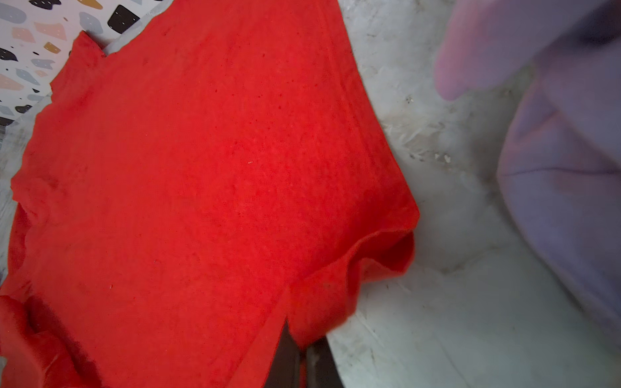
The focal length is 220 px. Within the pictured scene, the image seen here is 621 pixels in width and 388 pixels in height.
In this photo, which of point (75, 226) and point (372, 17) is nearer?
point (372, 17)

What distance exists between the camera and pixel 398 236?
133 millimetres

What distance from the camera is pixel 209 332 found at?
0.18 meters

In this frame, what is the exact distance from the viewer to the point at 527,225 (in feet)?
0.34

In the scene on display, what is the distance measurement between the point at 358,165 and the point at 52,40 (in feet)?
1.99

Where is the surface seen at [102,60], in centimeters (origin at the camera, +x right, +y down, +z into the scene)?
(-36.2, -21.7, 37.2)

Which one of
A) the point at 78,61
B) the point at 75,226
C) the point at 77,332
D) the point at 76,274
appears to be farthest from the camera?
the point at 78,61

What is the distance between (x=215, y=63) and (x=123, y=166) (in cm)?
17.1

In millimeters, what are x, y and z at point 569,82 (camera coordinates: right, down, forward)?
(73, -29, 65)

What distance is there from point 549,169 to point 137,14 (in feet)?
1.82

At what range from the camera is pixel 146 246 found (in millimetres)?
228

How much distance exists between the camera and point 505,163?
10.1 centimetres

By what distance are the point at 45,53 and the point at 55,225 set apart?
336 millimetres

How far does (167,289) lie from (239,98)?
184 millimetres

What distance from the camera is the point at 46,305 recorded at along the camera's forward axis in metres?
0.28

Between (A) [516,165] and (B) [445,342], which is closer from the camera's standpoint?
(A) [516,165]

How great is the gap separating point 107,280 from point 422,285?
31.6 centimetres

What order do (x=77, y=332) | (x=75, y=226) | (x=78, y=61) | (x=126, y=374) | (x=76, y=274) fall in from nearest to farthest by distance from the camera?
(x=126, y=374) < (x=77, y=332) < (x=76, y=274) < (x=75, y=226) < (x=78, y=61)

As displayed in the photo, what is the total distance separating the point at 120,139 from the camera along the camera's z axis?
11.60 inches

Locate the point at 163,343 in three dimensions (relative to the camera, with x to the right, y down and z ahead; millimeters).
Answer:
(-129, 124, 194)

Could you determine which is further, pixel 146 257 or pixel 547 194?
pixel 146 257

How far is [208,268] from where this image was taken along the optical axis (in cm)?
19.2

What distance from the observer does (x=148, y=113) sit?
0.918 ft
